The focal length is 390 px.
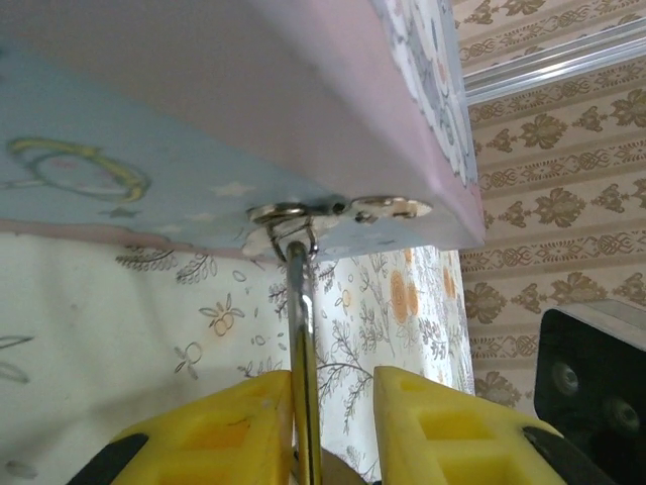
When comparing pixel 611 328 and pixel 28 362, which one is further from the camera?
pixel 611 328

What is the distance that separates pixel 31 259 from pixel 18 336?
0.048ft

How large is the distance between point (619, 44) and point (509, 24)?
0.18 m

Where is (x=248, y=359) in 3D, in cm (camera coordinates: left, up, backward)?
(2.5, -3.8, -12.9)

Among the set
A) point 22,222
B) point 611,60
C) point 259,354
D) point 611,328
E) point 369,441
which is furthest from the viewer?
point 611,60

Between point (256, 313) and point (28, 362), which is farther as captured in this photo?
point (256, 313)

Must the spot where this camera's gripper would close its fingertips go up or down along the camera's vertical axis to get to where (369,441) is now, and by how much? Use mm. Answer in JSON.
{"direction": "down", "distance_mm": 70}

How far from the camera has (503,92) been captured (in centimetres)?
71.2

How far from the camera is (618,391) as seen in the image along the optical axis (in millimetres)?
103

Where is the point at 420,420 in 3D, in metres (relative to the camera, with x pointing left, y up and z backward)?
(-0.017, -0.032, -0.070)

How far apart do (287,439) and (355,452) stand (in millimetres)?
123

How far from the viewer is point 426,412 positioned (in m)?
0.07

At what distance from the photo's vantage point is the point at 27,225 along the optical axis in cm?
7.1

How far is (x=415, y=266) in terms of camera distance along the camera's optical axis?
353mm

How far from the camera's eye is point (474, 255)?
0.67 m

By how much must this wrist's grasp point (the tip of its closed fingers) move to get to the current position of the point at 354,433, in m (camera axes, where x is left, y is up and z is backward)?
(-0.012, -0.059, -0.098)

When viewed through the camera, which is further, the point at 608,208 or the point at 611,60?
the point at 611,60

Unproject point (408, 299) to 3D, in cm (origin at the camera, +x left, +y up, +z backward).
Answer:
(-6.5, -4.5, -31.5)

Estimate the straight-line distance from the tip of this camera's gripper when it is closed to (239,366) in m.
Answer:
0.04

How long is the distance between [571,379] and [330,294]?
4.09 inches

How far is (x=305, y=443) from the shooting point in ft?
0.28

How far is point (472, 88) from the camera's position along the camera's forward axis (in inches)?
28.59

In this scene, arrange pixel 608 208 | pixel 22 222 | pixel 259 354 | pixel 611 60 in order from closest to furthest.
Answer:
pixel 22 222 < pixel 259 354 < pixel 608 208 < pixel 611 60

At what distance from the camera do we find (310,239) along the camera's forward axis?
80 millimetres

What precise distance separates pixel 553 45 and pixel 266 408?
796mm

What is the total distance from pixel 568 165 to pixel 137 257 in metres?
0.71

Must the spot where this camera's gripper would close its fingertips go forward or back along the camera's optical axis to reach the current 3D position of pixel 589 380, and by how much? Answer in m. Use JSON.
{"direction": "forward", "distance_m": 0.018}
